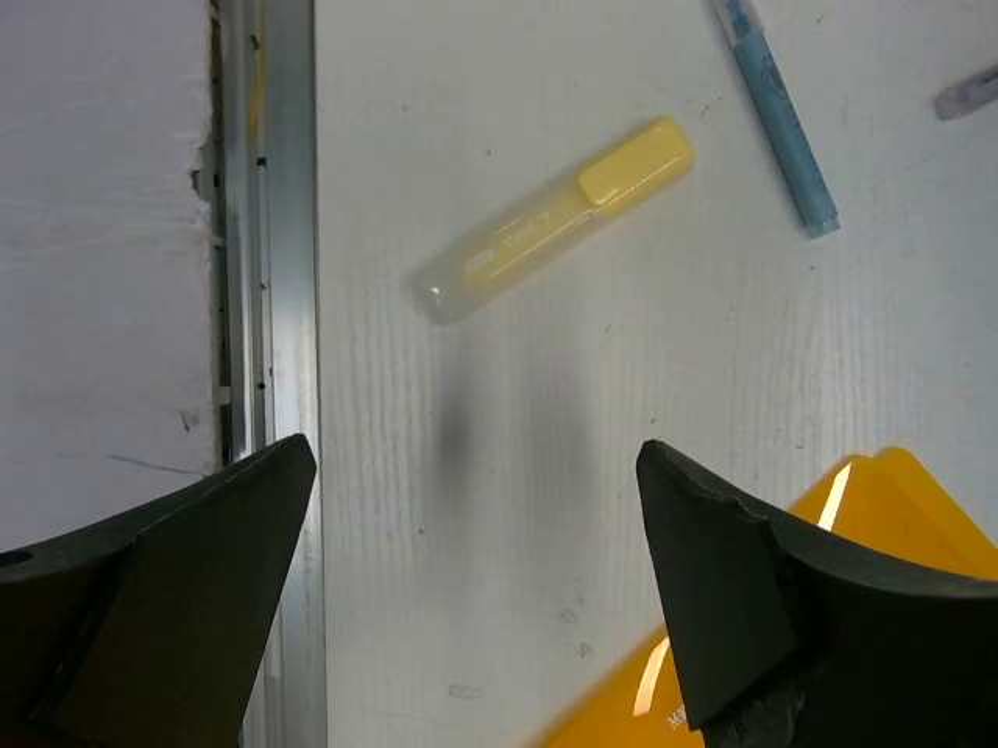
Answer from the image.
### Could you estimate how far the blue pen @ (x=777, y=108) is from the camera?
About 0.230 metres

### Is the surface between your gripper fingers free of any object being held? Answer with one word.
Yes

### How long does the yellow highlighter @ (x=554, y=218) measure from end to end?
About 0.117 metres

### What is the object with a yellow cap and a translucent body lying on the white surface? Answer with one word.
Highlighter

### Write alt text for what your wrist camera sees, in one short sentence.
Two dark gripper fingers reach over a white surface with pens and a shiny orange item on it.

